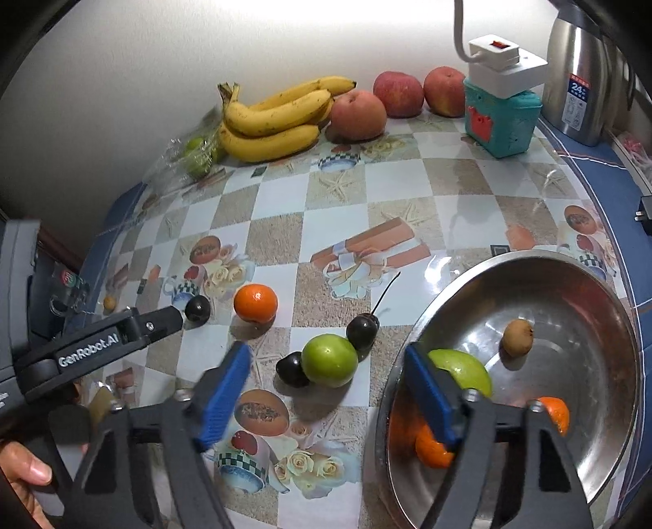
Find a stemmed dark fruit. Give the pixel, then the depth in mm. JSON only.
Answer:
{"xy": [362, 330], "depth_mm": 165}

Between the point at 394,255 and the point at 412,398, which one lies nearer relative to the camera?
the point at 412,398

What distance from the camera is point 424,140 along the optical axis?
259 millimetres

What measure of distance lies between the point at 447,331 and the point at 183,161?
439 millimetres

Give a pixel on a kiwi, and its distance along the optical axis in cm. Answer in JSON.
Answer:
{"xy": [517, 337], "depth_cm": 12.9}

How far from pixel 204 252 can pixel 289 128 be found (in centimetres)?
19.9

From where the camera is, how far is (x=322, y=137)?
0.32m

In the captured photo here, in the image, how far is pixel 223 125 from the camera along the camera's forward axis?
1.038ft

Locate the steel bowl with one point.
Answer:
(611, 326)

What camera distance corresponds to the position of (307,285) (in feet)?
0.72

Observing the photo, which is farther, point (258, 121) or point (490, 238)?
point (258, 121)

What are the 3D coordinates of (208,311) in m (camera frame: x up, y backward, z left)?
(-0.033, -0.233, 0.118)

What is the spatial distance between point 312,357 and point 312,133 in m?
0.28

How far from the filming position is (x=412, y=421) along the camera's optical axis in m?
0.14

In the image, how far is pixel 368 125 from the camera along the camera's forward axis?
259 millimetres

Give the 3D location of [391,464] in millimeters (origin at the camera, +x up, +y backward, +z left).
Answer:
(-110, -116, -40)

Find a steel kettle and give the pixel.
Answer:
[579, 81]

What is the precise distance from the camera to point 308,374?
14.5 cm

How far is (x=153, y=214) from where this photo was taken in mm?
380

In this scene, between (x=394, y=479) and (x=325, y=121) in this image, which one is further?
(x=325, y=121)

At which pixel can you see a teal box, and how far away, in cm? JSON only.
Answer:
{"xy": [503, 118], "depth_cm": 17.0}

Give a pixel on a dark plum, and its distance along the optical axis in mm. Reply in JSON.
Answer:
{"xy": [292, 369], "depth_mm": 172}

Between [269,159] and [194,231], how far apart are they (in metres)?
0.15
